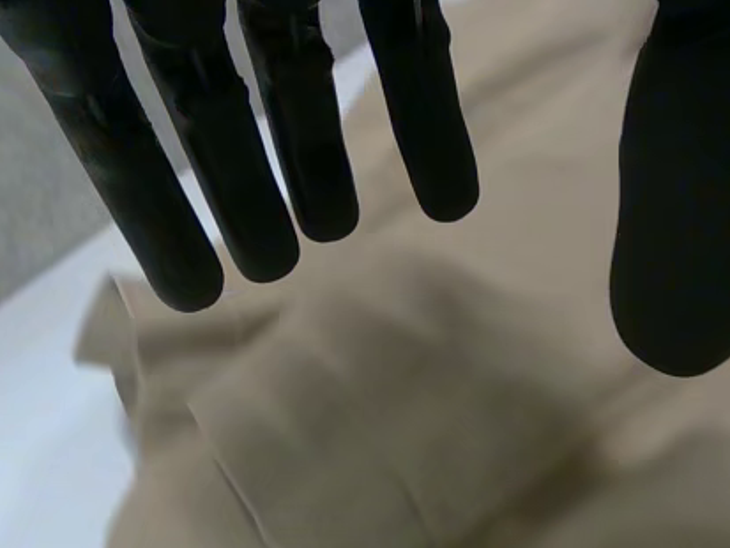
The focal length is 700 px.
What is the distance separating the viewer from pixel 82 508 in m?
0.29

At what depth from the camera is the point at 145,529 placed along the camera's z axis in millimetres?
245

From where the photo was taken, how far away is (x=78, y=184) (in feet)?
2.14

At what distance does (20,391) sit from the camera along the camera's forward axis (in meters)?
0.43

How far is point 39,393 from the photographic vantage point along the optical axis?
0.41 m

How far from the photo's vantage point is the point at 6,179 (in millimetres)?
622
